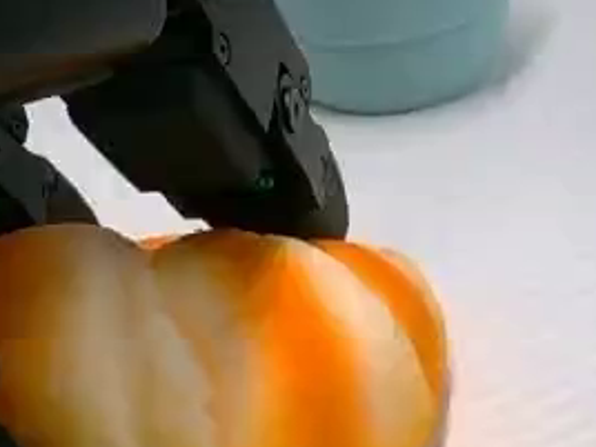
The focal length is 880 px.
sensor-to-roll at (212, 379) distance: 5 in.
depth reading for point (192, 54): 5 in.
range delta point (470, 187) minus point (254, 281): 4 in.
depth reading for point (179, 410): 5 in.
